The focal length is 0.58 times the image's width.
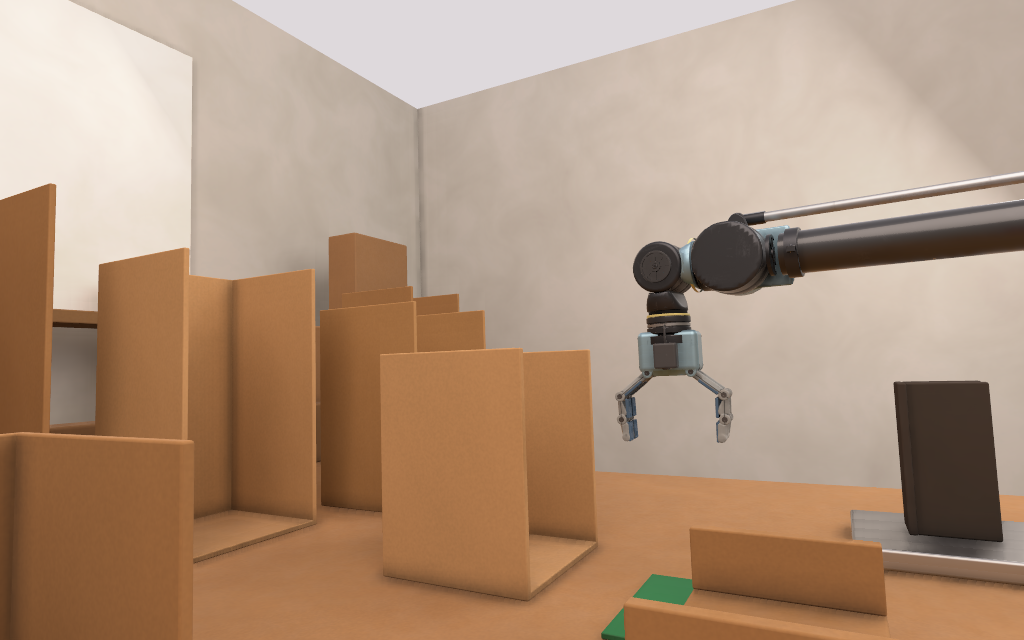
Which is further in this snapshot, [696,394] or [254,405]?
[696,394]

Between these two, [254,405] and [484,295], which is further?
[484,295]

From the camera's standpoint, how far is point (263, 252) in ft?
8.78

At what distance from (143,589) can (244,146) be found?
2504 mm

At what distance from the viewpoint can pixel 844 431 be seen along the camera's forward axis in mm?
2561

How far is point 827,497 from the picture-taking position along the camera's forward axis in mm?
1502

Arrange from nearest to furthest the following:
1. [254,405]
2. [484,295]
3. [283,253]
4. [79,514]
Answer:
1. [79,514]
2. [254,405]
3. [283,253]
4. [484,295]

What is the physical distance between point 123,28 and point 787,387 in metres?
3.01

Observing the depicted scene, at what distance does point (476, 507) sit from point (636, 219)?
7.725 feet

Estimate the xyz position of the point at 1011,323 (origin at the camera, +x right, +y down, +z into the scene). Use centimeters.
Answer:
(192.5, 1.3, 231.4)

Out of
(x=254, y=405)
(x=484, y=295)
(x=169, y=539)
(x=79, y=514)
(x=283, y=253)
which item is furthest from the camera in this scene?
(x=484, y=295)

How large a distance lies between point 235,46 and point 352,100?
0.72 metres

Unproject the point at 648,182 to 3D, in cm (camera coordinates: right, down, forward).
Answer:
(68.9, -69.4, 302.9)

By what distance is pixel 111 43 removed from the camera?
7.025 feet

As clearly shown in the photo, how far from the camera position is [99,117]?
208.9cm

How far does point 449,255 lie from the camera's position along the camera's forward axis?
11.773 feet

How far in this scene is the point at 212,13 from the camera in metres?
2.53

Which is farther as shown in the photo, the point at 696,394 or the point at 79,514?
the point at 696,394

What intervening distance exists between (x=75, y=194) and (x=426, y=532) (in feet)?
6.02

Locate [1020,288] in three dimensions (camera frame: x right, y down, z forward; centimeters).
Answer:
(195.3, -12.1, 230.6)

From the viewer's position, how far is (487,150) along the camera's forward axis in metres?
3.50

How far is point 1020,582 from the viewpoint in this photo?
89.6cm

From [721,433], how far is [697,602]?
21.9 centimetres
